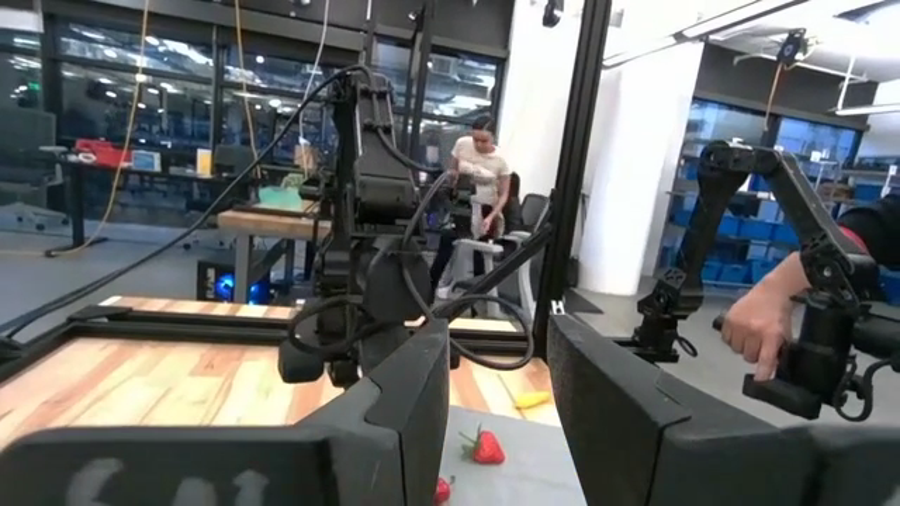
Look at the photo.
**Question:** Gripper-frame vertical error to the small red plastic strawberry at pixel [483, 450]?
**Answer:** 30.6 cm down

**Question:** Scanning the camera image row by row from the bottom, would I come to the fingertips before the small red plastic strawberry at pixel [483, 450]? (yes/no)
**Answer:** no

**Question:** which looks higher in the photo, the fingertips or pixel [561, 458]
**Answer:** the fingertips

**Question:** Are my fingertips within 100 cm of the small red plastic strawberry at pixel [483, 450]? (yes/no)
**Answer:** yes

